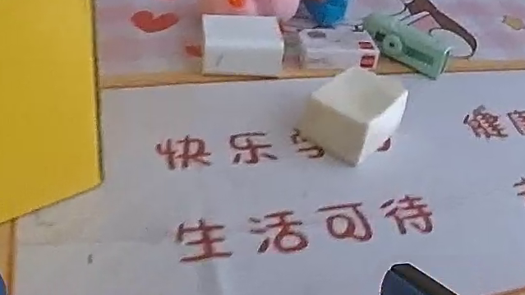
Input: If someone looked at this image through the back of the sheet, on which side of the white block located at (241, 43) would they see the open white cube located at (356, 112), right or left?
Output: left
Input: Which side of centre would the green stapler appear on in a copy of this photo wrongly mirrored left-to-right twice, right or left?
Output: right
Input: If the robot was trying to centre the green stapler, did its aim overshoot to the right?
Output: no
Input: On a slide of this picture viewed from its printed side, which way from the white block located at (241, 43) is the open white cube located at (356, 112), right or left?
Output: right
Input: Tearing strips off a print of this image starting at its top, which of the green stapler or the open white cube located at (356, 112) is torn away first?
Output: the green stapler
